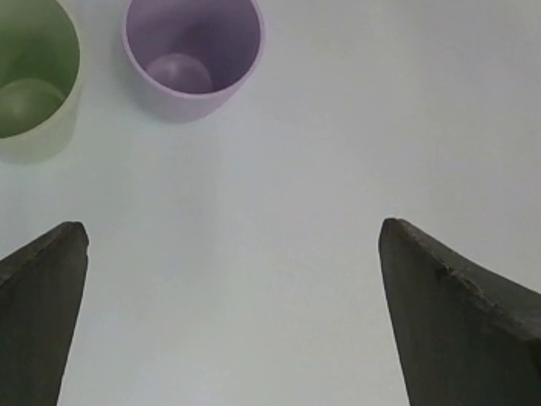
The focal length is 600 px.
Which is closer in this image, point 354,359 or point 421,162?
point 354,359

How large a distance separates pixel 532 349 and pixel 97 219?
0.347 metres

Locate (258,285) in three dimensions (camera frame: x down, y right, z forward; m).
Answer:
(0.055, -0.008, 0.412)

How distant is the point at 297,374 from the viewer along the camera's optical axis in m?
0.411

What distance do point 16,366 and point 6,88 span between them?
32.9cm

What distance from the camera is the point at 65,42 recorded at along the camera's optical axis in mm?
310

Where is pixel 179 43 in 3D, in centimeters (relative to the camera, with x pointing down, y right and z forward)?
(-10.9, -6.3, 40.1)

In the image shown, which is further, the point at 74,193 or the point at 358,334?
the point at 358,334

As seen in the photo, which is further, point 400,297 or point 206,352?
point 206,352

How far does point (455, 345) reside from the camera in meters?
0.103

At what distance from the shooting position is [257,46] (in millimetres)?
326

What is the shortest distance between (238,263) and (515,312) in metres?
0.326

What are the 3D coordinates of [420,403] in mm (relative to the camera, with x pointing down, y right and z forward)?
(40, 30, 125)

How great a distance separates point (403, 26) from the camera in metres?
0.463

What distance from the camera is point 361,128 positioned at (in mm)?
444

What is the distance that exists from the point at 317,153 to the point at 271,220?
0.060 metres

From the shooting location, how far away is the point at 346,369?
420 mm

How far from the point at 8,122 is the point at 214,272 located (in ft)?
0.557

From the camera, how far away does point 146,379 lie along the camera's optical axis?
0.387 m

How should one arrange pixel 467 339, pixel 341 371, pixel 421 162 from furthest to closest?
pixel 421 162
pixel 341 371
pixel 467 339

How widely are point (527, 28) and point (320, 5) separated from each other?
0.177 meters

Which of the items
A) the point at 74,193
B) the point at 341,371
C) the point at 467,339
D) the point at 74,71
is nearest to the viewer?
the point at 467,339

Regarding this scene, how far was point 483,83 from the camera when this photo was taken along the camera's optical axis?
473mm
